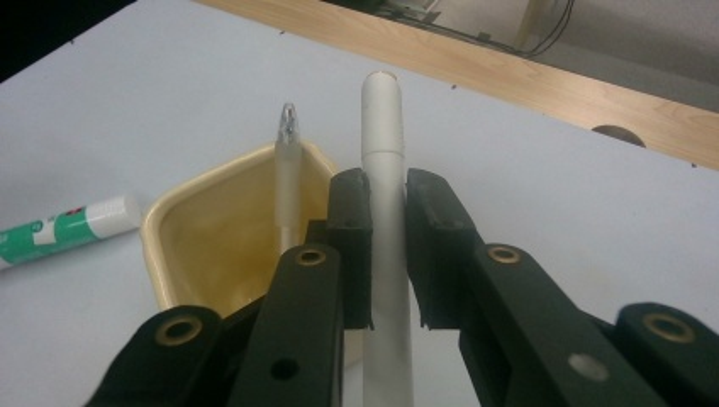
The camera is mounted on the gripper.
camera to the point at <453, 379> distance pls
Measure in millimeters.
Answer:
210 millimeters
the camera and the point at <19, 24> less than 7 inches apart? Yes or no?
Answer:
no
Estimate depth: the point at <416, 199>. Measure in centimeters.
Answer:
9.4 centimeters
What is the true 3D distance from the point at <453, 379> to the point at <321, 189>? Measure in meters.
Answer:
0.135 meters
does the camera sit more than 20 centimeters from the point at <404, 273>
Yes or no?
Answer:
no
